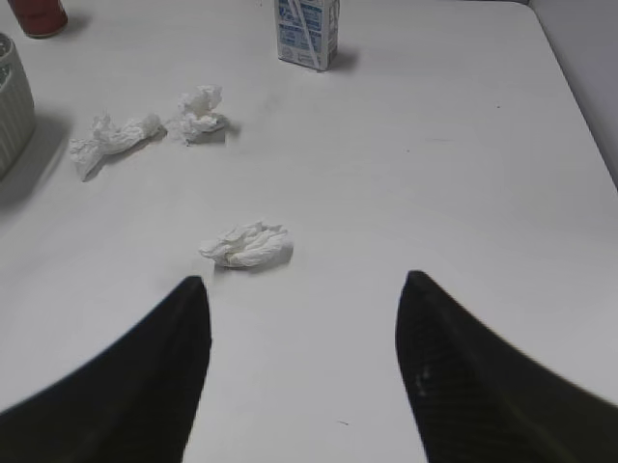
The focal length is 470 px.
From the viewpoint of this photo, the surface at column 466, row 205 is 41.0 centimetres away.
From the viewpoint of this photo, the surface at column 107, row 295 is 34.3 centimetres away.
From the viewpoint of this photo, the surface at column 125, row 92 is 49.7 centimetres away.
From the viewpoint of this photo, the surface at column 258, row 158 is 44.3 centimetres away.
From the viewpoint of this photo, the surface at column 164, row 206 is 40.0 centimetres away.
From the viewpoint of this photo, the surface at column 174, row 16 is 60.4 centimetres away.
